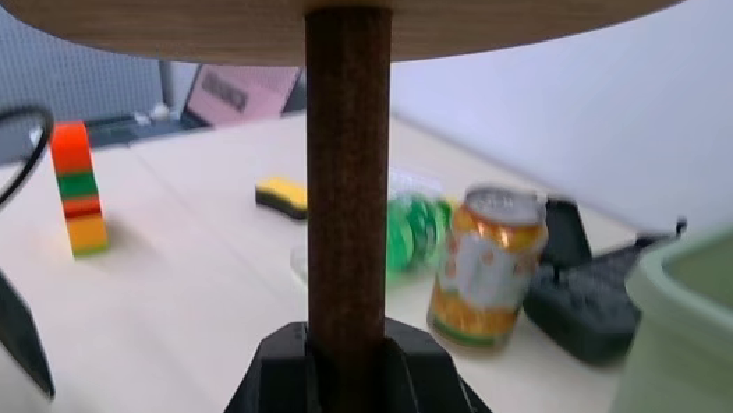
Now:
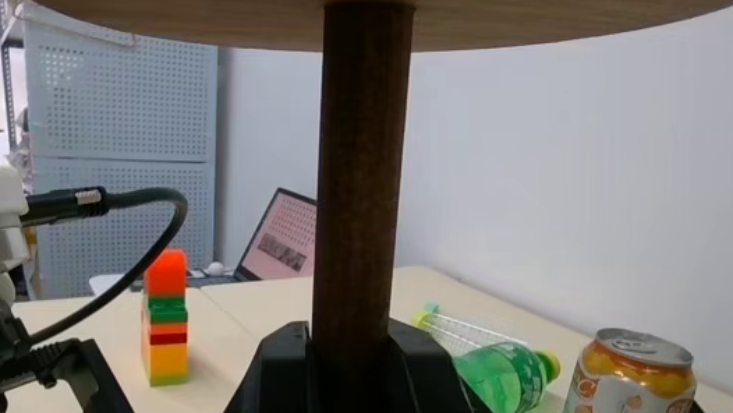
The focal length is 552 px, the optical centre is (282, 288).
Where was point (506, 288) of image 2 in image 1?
[437, 126]
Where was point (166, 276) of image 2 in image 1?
[72, 154]
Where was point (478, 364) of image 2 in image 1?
hidden
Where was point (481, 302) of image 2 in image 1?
[411, 142]
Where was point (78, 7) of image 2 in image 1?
on the gripper
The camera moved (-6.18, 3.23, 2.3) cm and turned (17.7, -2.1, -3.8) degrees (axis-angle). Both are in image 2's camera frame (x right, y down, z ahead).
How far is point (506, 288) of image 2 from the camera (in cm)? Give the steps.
Match in image 1: (437, 126)
Lens distortion: small
Corrected for the turn = (437, 126) rotated by (-17.7, 2.1, 3.8) degrees = (457, 311)
Parallax in x = 457 − 506 = -49 px
Pixels from centre = 457 − 282 = 175 px
Depth = (focal length × move right − pixels from centre × move ahead) ÷ parallax = (552 × (-6.18) − 175 × 2.3) ÷ (-49) = (-3411.36 − 402.5) ÷ (-49) = -3813.86 ÷ (-49) = 77.8 cm
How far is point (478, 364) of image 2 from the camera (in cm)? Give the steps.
Match in image 1: hidden, so can't triangulate
Depth ≈ 42.9 cm
